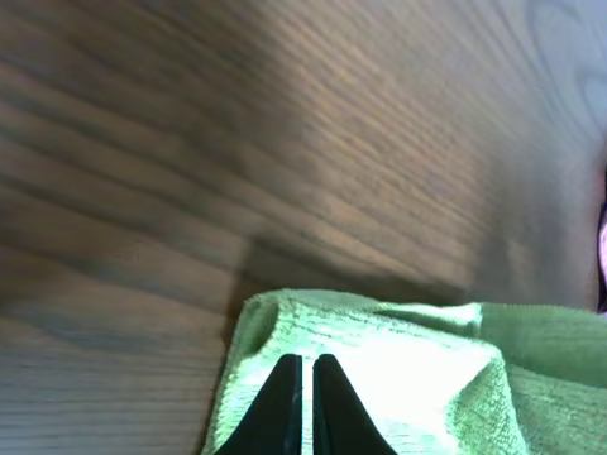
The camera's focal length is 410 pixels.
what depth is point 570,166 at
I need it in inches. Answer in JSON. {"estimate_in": 13.4}
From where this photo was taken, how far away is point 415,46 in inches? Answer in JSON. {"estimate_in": 8.0}
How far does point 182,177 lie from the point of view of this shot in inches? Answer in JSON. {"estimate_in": 5.3}
